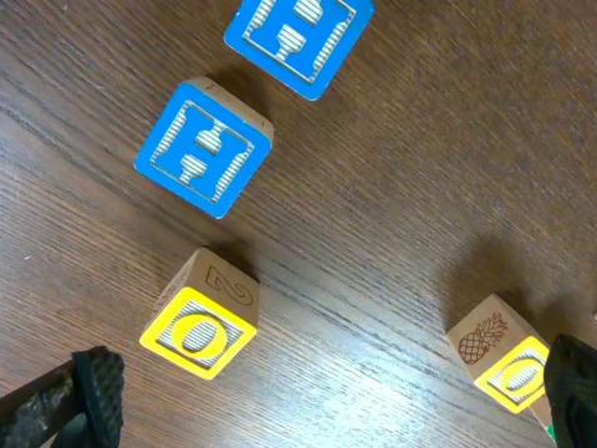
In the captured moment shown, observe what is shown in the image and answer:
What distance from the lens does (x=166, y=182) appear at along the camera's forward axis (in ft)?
0.40

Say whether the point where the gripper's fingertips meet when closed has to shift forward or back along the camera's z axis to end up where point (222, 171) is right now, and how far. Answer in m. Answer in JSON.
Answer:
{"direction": "forward", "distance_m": 0.025}

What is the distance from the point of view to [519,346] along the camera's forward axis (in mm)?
150

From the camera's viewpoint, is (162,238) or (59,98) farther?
(162,238)

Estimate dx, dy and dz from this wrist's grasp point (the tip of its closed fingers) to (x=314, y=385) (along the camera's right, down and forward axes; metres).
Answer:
(0.003, 0.043, 0.098)

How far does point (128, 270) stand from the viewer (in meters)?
0.17

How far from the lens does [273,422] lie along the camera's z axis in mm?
201

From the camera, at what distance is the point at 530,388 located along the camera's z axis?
0.524 ft

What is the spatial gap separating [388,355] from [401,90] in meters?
0.12

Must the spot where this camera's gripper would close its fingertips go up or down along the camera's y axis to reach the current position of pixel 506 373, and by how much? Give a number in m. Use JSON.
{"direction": "down", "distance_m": 0.026}

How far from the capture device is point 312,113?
0.14 meters

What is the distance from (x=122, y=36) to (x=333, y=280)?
0.12 metres

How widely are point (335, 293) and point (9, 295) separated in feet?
0.43

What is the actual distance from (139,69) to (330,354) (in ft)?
0.46

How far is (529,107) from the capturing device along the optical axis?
14.6 centimetres

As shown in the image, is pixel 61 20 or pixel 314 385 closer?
pixel 61 20

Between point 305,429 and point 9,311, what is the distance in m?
0.14

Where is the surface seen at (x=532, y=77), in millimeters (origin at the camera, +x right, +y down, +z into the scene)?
(86, -53, 142)

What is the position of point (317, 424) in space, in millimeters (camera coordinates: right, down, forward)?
(10, 102, 203)

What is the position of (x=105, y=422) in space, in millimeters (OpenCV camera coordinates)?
(-40, 41, 85)

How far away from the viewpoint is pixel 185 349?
14.4cm

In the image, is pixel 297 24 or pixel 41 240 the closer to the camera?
pixel 297 24

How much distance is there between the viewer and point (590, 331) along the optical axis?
0.19m

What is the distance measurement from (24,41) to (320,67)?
0.10m

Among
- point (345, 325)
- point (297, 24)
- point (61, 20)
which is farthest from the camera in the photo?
point (345, 325)

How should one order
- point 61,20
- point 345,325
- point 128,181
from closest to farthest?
1. point 61,20
2. point 128,181
3. point 345,325

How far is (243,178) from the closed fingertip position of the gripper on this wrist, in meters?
0.06
